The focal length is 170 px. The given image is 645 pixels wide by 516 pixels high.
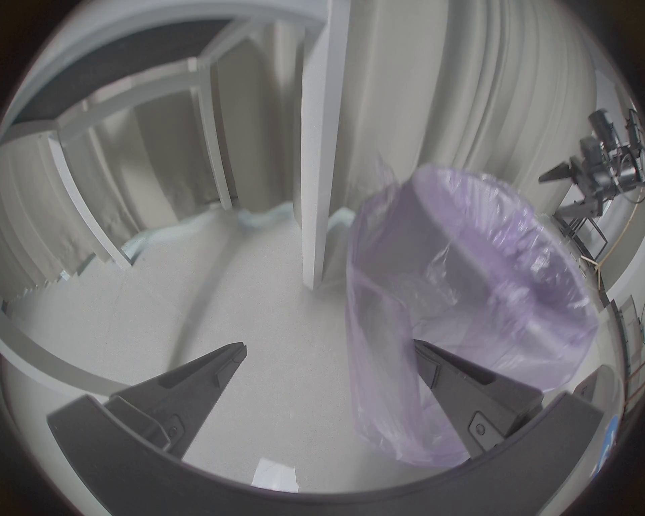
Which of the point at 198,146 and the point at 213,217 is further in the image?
the point at 213,217

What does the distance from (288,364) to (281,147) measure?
1.430ft

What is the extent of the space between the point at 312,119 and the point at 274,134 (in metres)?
0.257

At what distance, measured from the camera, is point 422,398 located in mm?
201

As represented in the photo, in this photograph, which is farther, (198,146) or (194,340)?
(198,146)

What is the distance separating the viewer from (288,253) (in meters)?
0.384

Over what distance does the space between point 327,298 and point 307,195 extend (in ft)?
0.641

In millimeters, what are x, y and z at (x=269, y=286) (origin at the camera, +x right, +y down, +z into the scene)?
(-101, 53, 327)

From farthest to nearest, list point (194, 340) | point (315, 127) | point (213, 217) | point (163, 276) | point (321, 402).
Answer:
point (213, 217) > point (163, 276) > point (194, 340) > point (321, 402) > point (315, 127)

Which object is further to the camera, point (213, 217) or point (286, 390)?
point (213, 217)

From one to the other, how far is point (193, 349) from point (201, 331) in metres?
0.035

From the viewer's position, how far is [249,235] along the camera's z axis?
0.419 metres

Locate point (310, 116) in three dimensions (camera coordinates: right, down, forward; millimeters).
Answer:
(-10, -124, 125)

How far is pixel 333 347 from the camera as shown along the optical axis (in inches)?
10.14

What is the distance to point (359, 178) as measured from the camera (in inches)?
15.63

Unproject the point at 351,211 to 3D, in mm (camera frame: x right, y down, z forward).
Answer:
(83, -132, 474)

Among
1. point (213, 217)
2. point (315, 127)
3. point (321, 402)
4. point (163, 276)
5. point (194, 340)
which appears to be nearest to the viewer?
point (315, 127)

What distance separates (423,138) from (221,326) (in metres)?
0.603

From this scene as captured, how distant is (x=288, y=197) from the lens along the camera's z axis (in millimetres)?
462

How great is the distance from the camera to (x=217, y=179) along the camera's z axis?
402 millimetres

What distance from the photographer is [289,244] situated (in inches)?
15.91

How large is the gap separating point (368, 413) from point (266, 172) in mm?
500

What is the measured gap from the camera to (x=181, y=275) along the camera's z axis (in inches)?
12.71
